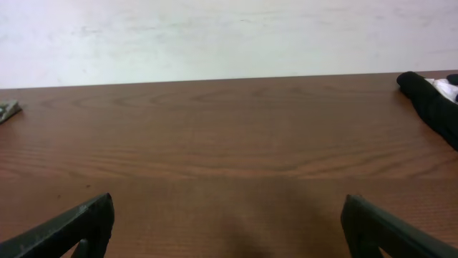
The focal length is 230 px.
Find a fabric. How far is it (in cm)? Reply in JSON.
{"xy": [436, 110], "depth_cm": 38.6}
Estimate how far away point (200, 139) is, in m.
0.407
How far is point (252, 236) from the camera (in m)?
0.254
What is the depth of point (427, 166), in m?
0.316
